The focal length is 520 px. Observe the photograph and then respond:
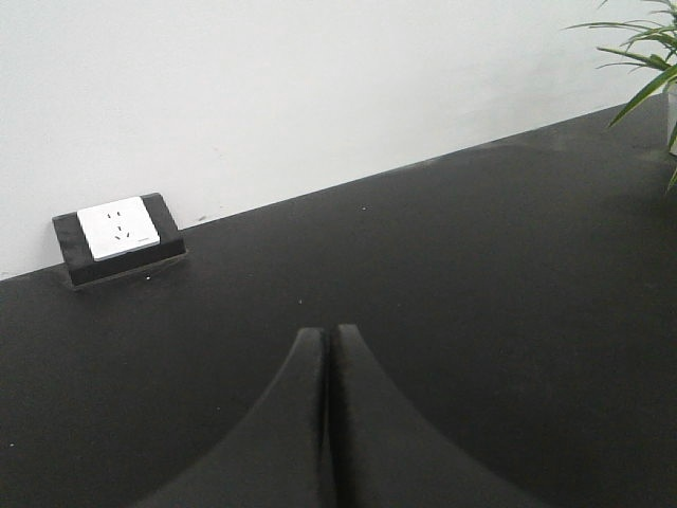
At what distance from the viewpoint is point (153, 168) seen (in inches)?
29.96

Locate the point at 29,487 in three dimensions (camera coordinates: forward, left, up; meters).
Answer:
(0.383, 0.217, -0.188)

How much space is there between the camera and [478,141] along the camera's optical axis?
3.641ft

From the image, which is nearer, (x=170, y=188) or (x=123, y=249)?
(x=123, y=249)

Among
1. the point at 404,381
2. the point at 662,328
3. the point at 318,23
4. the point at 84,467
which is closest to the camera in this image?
the point at 84,467

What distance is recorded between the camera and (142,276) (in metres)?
0.675

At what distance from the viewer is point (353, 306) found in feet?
1.870

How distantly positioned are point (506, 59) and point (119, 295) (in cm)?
86.9

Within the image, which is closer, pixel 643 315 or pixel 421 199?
pixel 643 315

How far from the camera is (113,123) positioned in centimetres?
71.2

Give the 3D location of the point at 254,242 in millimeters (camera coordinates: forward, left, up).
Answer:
(745, 102, -17)

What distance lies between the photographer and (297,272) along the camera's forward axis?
65.4 cm

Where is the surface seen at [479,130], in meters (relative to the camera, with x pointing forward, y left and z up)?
(1.105, -0.327, 0.212)

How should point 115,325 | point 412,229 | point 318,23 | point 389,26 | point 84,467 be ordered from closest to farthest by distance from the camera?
point 84,467, point 115,325, point 412,229, point 318,23, point 389,26

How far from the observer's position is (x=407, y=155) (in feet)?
3.326

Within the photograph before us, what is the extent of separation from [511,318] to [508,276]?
85 mm

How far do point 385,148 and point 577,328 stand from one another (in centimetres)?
55.2

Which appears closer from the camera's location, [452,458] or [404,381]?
[452,458]

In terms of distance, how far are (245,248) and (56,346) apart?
0.265 m

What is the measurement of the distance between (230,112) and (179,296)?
31.3cm

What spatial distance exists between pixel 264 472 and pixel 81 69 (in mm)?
717

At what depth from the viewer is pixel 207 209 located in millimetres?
826

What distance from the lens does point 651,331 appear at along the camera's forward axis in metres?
0.488
